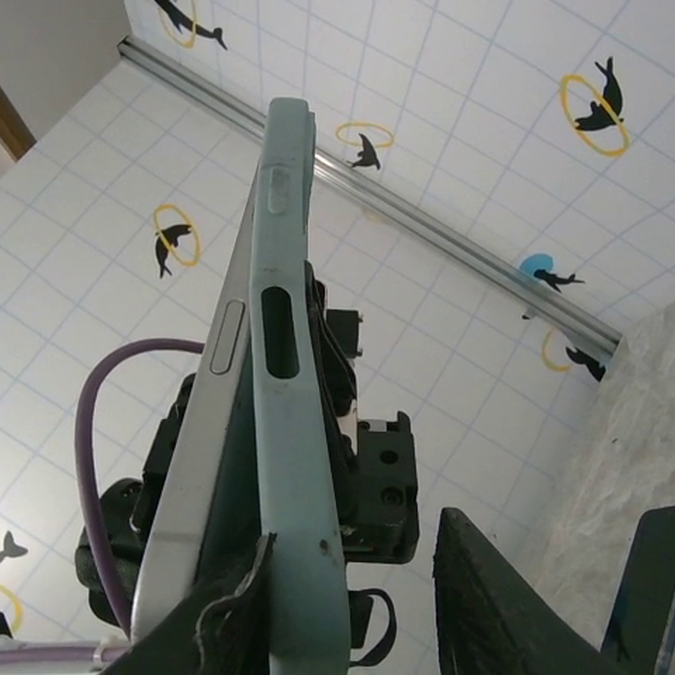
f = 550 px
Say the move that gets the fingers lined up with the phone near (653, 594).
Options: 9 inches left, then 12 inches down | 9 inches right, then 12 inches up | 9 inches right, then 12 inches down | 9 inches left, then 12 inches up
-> 9 inches right, then 12 inches down
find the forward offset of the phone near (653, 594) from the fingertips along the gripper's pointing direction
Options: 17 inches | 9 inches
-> 9 inches
